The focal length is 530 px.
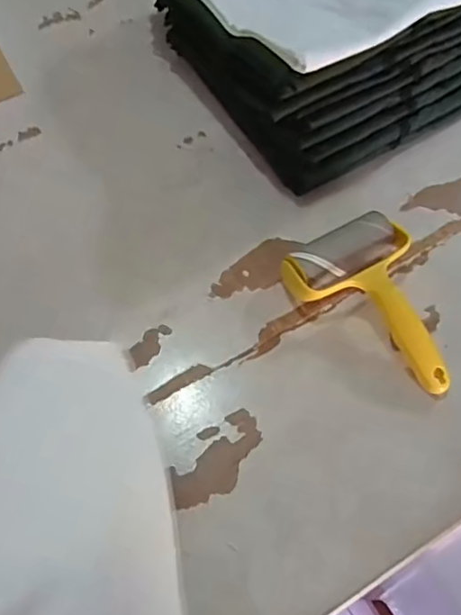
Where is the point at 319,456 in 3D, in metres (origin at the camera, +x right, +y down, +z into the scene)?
(0.076, 0.129, 0.460)

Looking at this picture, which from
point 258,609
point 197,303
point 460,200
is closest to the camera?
point 258,609

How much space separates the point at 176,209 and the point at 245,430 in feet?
0.849

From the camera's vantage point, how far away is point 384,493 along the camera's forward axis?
1.446 ft

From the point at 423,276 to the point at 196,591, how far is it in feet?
1.192

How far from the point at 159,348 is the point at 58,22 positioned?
489 millimetres

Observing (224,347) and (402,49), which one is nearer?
(224,347)

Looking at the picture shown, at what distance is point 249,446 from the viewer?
462 mm

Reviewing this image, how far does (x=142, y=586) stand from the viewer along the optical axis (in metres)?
0.344

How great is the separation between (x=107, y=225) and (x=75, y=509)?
0.329 metres

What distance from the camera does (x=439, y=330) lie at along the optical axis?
523 millimetres

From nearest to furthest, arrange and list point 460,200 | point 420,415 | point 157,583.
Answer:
point 157,583, point 420,415, point 460,200

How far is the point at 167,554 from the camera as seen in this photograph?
1.245 feet

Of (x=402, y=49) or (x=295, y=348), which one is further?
(x=402, y=49)

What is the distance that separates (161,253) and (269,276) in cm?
11.5

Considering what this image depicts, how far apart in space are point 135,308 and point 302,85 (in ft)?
0.840

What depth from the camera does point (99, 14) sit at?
736 millimetres

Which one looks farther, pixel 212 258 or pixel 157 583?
pixel 212 258

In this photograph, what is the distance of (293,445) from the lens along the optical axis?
465 mm

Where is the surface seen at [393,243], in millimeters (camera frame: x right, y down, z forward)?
(154, -59, 531)

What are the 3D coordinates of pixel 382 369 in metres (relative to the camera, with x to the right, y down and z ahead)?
(0.137, 0.058, 0.497)

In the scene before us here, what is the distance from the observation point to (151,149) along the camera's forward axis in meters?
0.621

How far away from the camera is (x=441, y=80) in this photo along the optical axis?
2.031 ft
